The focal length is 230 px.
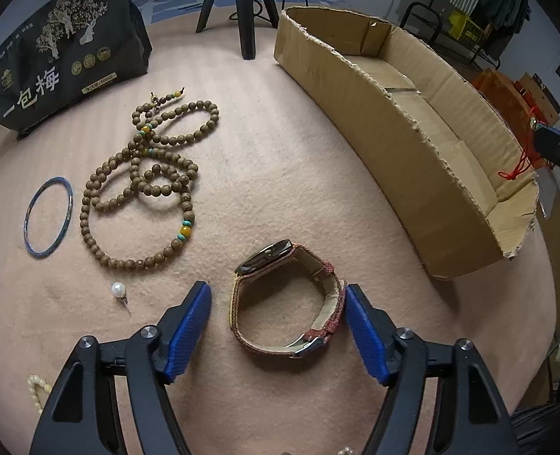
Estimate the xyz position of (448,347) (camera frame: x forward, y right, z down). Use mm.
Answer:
(65, 68, 48)

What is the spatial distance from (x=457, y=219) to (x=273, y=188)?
110 mm

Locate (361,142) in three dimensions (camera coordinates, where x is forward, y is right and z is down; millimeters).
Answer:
(147, 57, -59)

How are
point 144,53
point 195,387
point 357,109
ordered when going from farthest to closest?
point 144,53 > point 357,109 > point 195,387

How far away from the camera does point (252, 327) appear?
0.374 ft

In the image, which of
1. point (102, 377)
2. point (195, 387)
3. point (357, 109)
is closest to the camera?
point (102, 377)

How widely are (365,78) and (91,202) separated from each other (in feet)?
0.65

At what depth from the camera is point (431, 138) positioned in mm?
181

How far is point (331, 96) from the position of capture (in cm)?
14.7

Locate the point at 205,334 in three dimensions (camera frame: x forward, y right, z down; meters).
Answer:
(0.109, -0.040, 0.057)

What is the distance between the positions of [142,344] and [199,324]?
0.114ft

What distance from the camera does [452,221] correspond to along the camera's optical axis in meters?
0.10

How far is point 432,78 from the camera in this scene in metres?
0.18

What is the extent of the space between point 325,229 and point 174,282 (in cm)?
9.3

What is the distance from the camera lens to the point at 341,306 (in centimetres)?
10.9

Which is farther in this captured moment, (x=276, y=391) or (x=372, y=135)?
(x=372, y=135)

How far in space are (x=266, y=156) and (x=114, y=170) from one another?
11.5 cm

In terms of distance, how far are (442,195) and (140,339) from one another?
0.15m

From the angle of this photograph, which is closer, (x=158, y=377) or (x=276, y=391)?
(x=158, y=377)

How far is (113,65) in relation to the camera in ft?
0.49

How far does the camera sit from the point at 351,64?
107mm

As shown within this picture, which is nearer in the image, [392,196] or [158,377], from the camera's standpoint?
[158,377]

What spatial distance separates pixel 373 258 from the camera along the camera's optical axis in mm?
135
